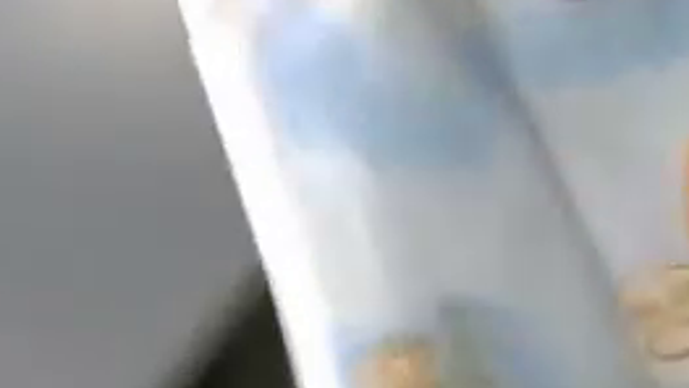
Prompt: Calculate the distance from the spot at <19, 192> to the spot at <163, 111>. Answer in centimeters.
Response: 4.2 cm.

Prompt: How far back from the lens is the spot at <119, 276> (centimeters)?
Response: 22.3 cm.

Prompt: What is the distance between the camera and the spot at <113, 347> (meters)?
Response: 0.214 m.

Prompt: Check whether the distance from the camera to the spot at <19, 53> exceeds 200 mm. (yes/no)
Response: Yes.

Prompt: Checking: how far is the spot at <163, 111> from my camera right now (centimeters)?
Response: 24.2 cm.

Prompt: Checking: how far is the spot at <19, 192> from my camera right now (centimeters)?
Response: 24.5 cm.

